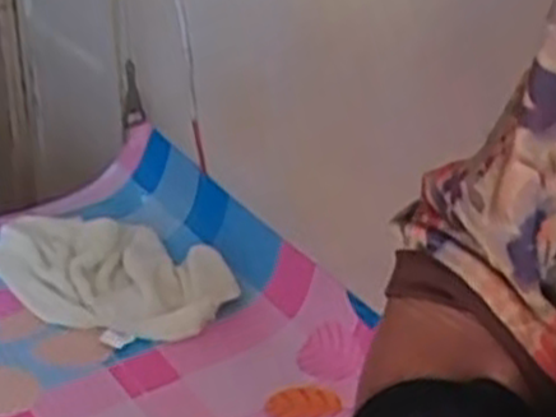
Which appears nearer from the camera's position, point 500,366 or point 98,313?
point 500,366

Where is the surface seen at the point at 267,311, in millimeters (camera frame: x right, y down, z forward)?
(-11, 107, 1037)

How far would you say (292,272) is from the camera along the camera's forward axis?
3.376 feet

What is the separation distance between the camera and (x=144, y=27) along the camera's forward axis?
1.080 m

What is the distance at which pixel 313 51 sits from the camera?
101.0 cm

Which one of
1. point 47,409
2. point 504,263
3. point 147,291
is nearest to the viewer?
point 504,263

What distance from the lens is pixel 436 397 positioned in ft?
1.094

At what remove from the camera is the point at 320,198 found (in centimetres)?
101.6

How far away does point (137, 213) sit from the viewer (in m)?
1.166

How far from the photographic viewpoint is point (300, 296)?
3.317 ft

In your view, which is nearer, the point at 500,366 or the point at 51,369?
the point at 500,366

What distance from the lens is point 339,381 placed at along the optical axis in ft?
3.115

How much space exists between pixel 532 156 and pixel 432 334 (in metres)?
0.080

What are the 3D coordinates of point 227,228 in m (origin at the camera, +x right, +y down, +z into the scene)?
(-0.056, 0.023, 1.107)

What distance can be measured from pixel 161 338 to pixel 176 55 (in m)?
0.324

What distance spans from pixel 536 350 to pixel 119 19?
82.8cm

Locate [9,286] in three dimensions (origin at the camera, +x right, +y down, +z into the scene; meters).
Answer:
(-0.291, 0.084, 1.084)

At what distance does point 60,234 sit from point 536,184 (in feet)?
2.922

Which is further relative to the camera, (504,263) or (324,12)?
(324,12)

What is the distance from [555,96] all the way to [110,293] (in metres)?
0.809

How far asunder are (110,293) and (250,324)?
150 mm

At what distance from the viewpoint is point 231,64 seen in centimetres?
107.3

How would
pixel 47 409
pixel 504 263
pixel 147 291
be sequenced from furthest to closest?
pixel 147 291, pixel 47 409, pixel 504 263
